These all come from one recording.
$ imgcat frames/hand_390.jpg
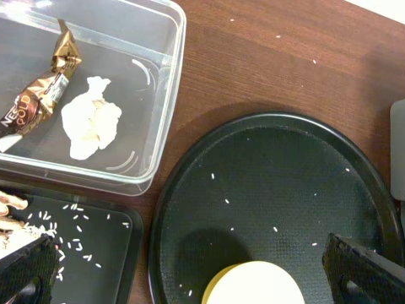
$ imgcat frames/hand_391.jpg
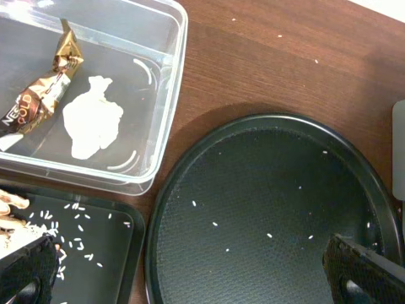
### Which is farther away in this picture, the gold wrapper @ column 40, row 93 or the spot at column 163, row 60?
the spot at column 163, row 60

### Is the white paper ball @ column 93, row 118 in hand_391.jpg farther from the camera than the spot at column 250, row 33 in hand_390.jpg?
no

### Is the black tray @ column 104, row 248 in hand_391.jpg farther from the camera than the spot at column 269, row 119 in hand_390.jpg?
no

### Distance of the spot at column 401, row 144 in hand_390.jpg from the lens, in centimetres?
44.4 centimeters

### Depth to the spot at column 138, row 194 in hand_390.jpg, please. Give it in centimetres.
32.5 centimeters

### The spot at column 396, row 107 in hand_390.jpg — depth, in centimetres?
47.1 centimeters

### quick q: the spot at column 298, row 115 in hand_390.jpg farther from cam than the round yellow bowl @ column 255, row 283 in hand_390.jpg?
yes

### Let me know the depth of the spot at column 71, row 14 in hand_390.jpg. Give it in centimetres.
31.7 centimeters

